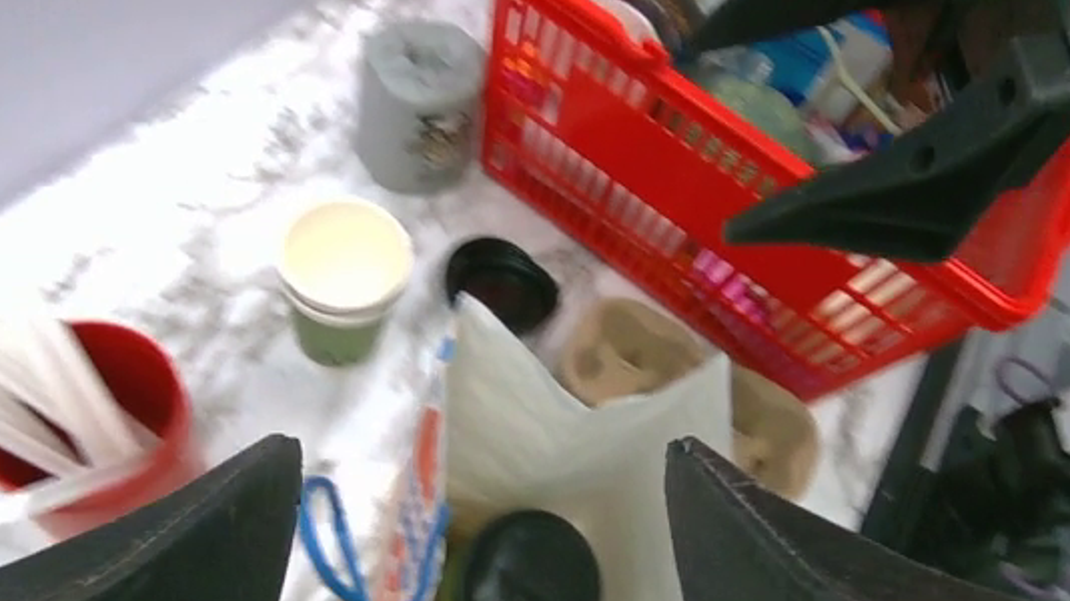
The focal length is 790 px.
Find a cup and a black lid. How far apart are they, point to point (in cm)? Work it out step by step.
Cup: pixel (345, 261), depth ≈ 52.7 cm
Black lid: pixel (533, 587), depth ≈ 43.9 cm
Difference in the image plane ≈ 23.0 cm
Depth difference = 52.7 − 43.9 = 8.8 cm
Total distance = √(difference in the image plane² + depth difference²) = √(23.0² + 8.8²) = 24.6 cm
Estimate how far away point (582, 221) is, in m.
0.71
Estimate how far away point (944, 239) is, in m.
0.28
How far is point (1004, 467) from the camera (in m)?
0.61
